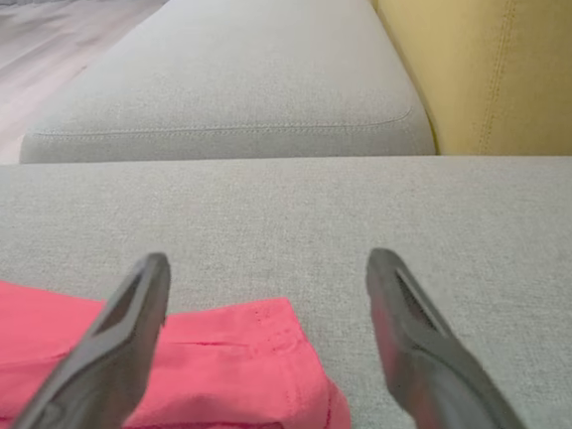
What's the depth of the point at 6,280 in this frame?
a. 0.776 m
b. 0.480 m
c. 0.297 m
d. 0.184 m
c

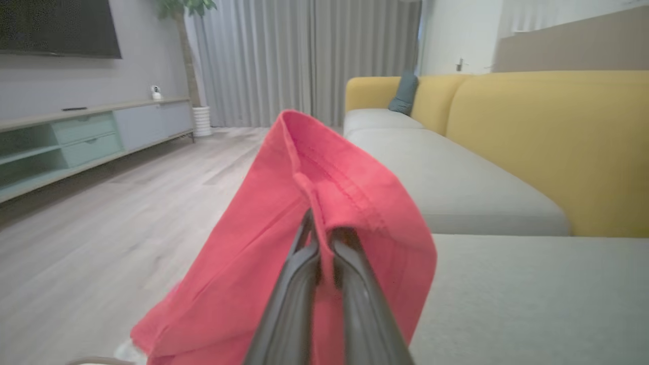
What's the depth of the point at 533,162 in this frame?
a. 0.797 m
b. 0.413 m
a

